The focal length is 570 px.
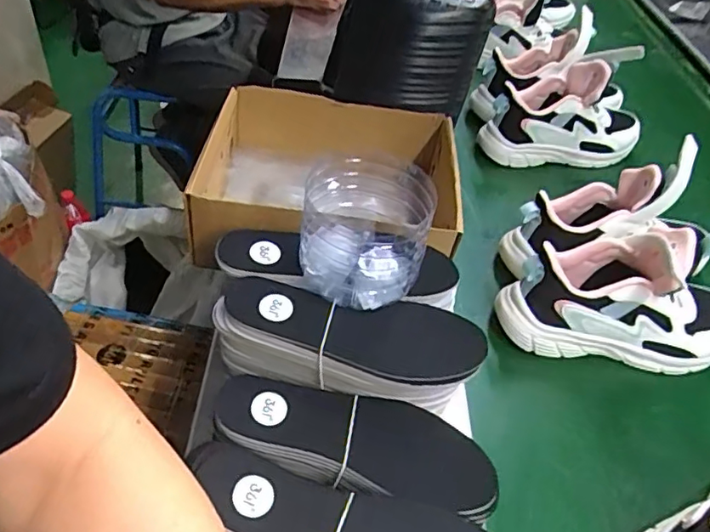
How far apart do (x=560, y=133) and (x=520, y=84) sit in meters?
0.097

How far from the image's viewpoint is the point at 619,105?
0.929 m

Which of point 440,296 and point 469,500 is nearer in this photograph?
point 469,500

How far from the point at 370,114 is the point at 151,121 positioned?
1111 mm

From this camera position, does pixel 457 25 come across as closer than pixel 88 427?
No

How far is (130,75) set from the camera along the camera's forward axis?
4.001ft

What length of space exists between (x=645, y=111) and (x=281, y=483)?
88.6cm

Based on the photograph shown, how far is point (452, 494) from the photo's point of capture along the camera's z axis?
413 mm

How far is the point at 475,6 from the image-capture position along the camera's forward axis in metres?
0.638

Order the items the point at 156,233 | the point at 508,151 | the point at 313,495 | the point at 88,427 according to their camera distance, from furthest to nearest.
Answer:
1. the point at 156,233
2. the point at 508,151
3. the point at 313,495
4. the point at 88,427

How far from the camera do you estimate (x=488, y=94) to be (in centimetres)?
89.7

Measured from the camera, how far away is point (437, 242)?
0.549 meters

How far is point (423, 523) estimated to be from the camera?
1.307 feet

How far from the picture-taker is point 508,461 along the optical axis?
21.34 inches

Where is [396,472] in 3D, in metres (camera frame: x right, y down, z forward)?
(0.029, 0.149, 0.422)

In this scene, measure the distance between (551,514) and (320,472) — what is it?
22.3cm

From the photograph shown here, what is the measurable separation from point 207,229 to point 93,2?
87.5 centimetres

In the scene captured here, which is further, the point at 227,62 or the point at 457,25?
the point at 227,62

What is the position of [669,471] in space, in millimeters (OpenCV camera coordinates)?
(282, 184, 545)

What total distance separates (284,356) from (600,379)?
34.9 centimetres

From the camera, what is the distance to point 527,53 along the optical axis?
906mm

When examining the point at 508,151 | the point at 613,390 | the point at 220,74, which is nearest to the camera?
the point at 613,390

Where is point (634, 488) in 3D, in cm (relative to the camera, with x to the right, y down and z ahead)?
(24.7, 19.7, 53.6)
